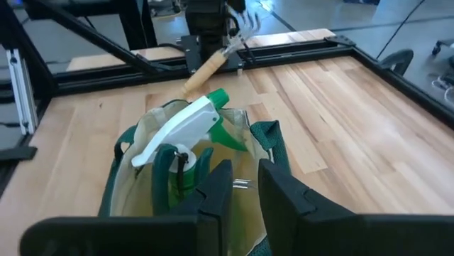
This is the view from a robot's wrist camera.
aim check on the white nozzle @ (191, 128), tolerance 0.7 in no
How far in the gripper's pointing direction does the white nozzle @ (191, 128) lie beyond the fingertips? 81 mm or so.
